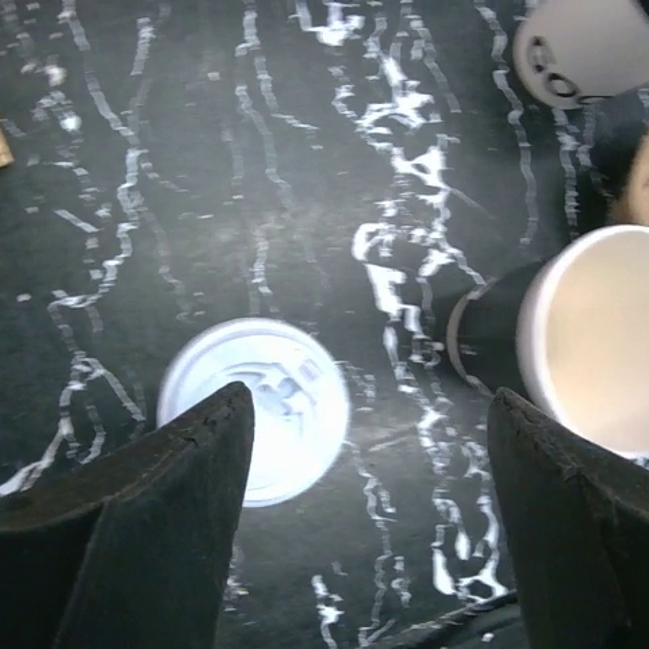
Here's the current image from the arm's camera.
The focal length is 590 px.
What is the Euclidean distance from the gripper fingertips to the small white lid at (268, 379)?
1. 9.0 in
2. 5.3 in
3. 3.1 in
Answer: 2
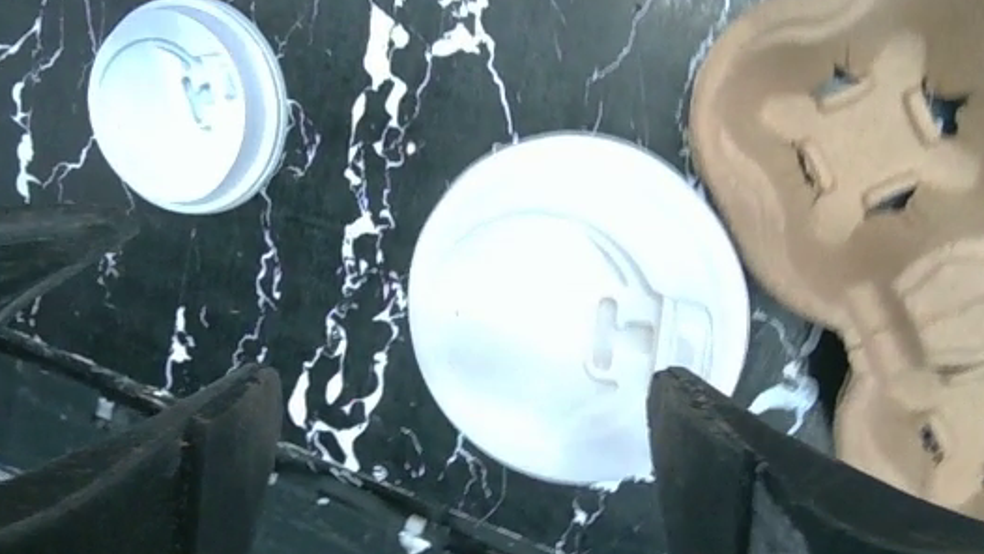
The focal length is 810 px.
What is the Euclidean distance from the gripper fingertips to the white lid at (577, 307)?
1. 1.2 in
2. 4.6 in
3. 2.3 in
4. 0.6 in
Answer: 3
